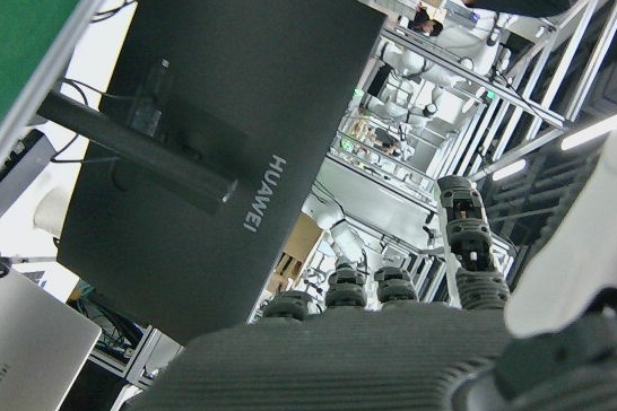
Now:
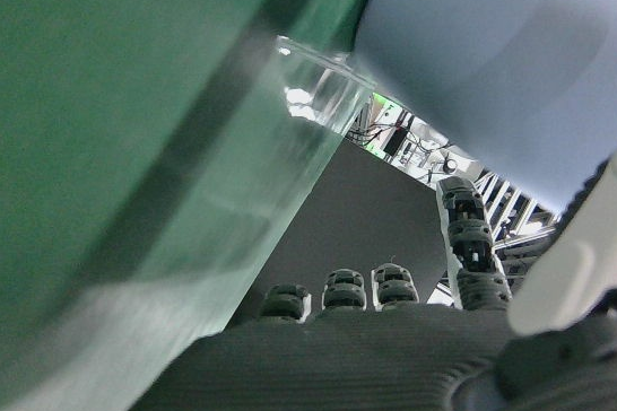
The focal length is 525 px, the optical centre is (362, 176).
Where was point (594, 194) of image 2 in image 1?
on the gripper
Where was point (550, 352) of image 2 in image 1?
on the gripper
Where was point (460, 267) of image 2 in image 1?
on the gripper
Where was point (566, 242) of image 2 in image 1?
on the gripper
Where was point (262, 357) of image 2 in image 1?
on the gripper
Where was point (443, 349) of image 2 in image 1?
on the gripper
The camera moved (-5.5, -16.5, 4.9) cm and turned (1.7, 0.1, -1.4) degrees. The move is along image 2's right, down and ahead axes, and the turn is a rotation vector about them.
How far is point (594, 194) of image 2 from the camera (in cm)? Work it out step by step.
In image 1: it moves with the camera, so can't triangulate
Depth by eye ~ 7.7 cm
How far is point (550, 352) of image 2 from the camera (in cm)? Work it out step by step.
In image 1: it moves with the camera, so can't triangulate
Depth by eye ~ 7.0 cm
